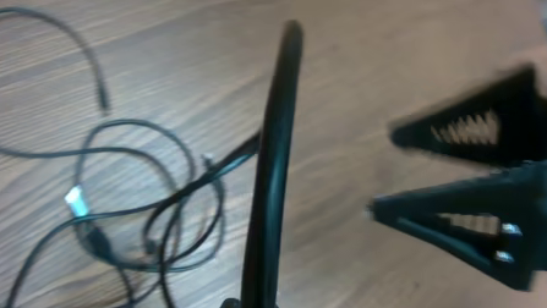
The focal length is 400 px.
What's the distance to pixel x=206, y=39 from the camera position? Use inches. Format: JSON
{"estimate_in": 18.9}
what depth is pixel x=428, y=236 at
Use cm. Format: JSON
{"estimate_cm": 20.4}
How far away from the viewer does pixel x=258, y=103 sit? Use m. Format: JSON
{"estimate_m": 0.484}
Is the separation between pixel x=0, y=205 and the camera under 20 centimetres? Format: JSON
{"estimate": false}
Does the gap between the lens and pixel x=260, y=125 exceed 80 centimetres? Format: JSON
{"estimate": false}
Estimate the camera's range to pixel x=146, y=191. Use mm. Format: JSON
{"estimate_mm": 416}
